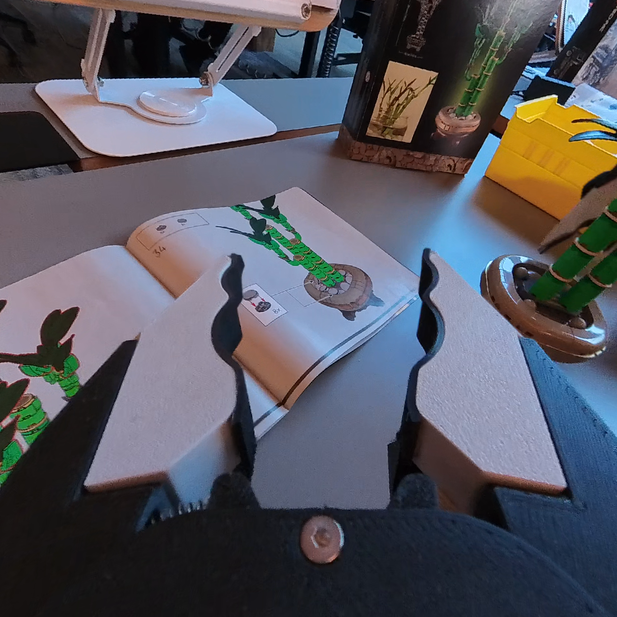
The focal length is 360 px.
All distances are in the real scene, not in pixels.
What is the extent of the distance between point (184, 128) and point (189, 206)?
143mm

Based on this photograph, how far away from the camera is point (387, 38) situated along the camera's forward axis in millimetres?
363

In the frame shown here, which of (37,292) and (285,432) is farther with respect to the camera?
(37,292)

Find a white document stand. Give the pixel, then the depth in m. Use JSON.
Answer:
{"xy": [153, 106], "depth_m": 0.407}

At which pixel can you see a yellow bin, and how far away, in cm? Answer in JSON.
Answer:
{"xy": [547, 153], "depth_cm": 45.8}

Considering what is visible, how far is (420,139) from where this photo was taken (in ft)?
1.494

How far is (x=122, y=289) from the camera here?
0.818 ft

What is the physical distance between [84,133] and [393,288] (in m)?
0.333

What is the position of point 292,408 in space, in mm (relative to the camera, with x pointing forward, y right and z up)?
(228, -9, -60)

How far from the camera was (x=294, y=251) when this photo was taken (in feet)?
1.040

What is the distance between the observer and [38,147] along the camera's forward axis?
0.334 meters

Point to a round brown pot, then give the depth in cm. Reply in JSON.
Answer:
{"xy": [542, 317], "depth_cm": 25.3}

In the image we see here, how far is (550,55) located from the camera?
1.134 meters

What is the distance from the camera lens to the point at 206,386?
0.081 meters

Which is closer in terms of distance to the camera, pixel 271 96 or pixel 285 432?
pixel 285 432

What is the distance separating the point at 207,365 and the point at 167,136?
38.6cm

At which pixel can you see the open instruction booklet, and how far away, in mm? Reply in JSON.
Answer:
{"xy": [96, 299], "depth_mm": 241}

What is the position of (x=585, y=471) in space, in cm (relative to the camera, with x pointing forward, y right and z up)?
(6.0, 4.7, -2.8)

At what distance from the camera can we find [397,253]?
1.161 feet

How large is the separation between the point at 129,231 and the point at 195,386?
9.95 inches

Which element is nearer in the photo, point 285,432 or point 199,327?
point 199,327
